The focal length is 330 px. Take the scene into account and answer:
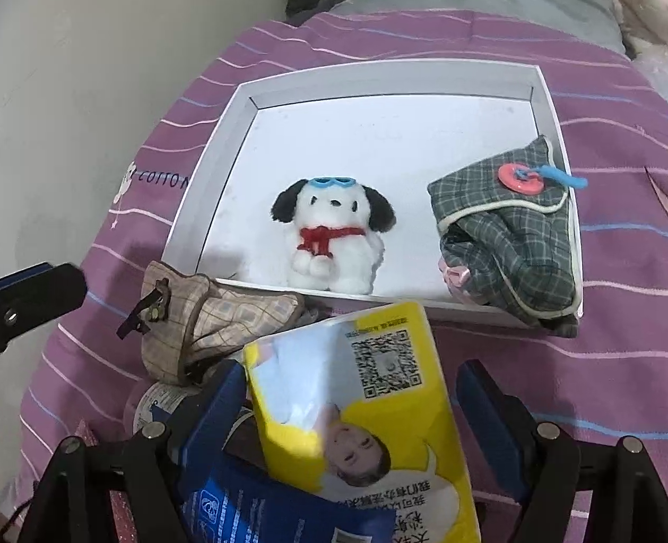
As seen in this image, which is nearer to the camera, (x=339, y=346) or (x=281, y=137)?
(x=339, y=346)

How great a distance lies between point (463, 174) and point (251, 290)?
0.135m

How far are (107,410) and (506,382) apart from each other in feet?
0.868

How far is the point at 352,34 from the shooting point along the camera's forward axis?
0.316 metres

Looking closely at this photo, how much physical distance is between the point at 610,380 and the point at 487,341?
74mm

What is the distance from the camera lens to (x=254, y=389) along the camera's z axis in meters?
0.108

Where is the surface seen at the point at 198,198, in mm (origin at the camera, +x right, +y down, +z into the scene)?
(-110, -59, 243)

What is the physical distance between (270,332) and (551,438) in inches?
5.06

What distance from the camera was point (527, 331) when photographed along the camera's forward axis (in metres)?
0.147

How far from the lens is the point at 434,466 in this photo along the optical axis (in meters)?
0.088

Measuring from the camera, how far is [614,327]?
12.5 cm

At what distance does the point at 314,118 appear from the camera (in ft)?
0.866

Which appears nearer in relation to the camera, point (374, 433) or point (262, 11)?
point (374, 433)

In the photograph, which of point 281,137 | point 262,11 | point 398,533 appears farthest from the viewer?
point 262,11

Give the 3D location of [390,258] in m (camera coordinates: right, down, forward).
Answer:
(0.034, -0.008, 0.197)

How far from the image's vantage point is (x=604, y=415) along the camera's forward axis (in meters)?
0.105

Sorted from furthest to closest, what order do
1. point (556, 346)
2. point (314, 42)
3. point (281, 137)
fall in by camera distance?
point (314, 42)
point (281, 137)
point (556, 346)

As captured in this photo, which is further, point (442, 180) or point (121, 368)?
point (121, 368)

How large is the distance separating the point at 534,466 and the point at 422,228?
0.522 ft

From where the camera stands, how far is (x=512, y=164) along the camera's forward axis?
0.467ft

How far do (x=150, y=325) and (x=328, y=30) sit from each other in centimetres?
38.6

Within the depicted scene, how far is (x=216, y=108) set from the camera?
0.318 metres

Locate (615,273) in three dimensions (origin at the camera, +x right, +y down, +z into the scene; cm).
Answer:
(16.3, 0.1, 13.7)
